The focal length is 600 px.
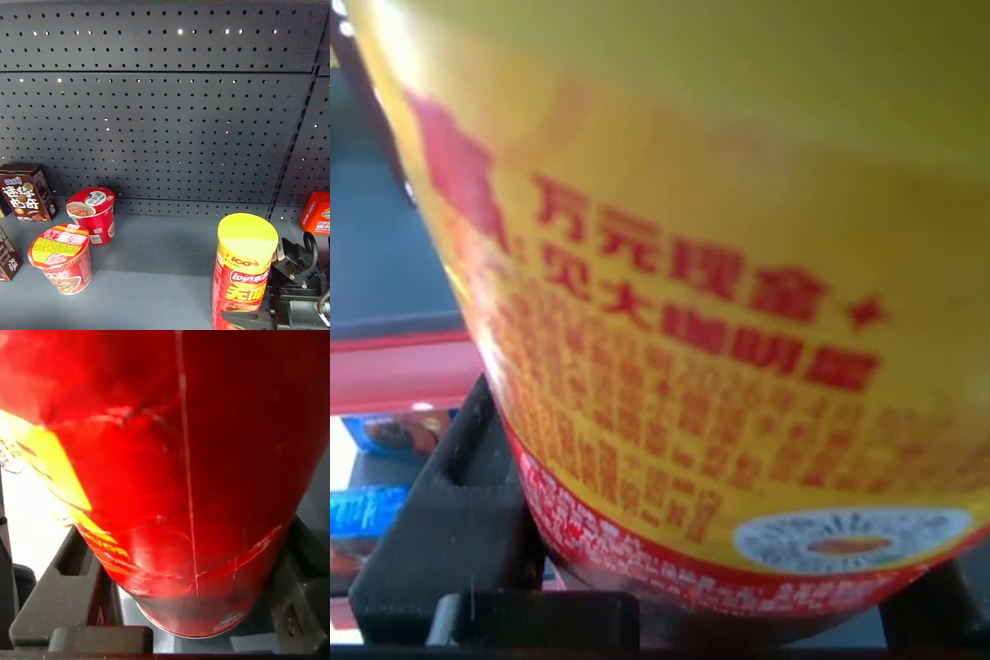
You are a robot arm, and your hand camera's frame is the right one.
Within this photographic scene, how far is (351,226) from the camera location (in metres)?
0.33

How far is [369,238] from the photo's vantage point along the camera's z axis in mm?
322

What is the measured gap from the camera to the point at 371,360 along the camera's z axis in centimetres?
28.2

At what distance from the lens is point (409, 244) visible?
12.51 inches

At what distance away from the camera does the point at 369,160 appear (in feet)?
1.18
